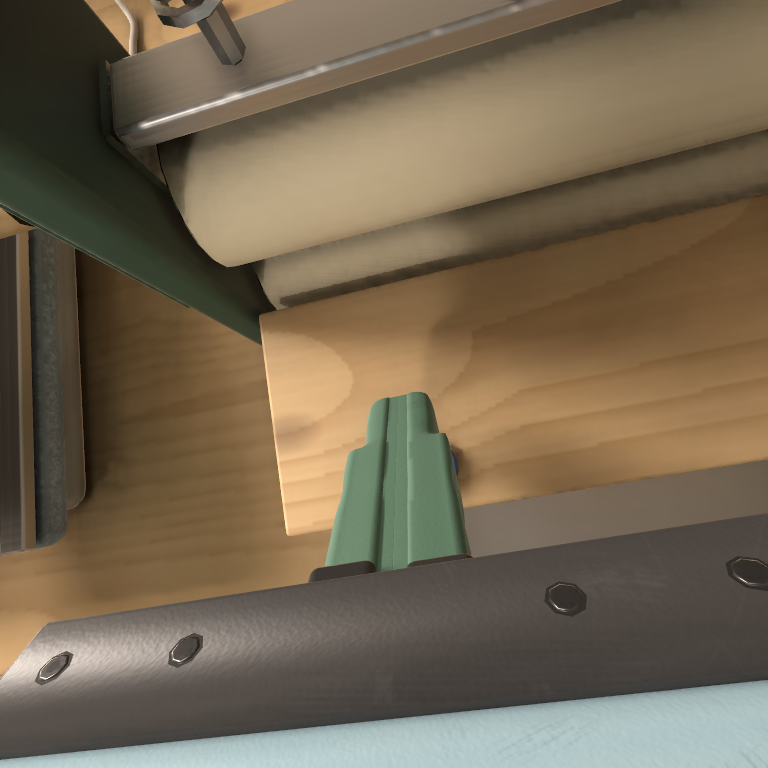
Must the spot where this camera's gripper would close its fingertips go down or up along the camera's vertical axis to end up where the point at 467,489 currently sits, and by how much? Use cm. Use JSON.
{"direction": "down", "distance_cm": 2.7}

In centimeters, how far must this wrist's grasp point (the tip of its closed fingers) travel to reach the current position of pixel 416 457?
4.2

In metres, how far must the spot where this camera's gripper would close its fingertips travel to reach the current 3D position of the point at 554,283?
0.081

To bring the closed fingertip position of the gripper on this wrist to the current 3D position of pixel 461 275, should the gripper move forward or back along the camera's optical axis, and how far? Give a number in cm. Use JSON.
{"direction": "forward", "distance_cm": 2.8}

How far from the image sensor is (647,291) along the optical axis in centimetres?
16.7

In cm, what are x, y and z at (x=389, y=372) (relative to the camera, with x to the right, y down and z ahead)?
(0.2, -0.5, 17.9)

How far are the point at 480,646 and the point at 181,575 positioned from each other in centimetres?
32.5

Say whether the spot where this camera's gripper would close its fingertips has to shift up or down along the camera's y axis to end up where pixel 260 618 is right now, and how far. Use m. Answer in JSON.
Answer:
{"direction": "down", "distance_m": 0.020}

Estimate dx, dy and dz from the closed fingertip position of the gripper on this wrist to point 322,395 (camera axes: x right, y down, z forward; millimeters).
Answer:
(-33, -8, 31)

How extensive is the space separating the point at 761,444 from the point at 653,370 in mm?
41

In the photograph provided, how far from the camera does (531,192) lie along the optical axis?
0.177 meters

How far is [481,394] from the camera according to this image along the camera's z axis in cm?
17.1

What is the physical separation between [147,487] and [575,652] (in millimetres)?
349

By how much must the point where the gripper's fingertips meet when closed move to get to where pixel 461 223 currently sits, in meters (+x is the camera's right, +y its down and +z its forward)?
(0.025, -0.078, 0.031)

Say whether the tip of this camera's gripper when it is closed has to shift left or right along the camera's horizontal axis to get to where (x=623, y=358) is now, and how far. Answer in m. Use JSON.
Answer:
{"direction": "right", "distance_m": 0.081}

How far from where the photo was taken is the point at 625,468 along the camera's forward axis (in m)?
0.159

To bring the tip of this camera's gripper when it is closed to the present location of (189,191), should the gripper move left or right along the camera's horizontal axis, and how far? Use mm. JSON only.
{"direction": "left", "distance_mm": 68}

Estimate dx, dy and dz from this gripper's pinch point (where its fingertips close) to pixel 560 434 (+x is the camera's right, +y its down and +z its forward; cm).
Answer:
(5.8, 0.6, 1.2)

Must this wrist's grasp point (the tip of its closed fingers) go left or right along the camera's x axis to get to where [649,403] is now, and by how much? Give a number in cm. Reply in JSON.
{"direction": "right", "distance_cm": 8.9}

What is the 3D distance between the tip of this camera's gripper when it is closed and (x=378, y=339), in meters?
0.044
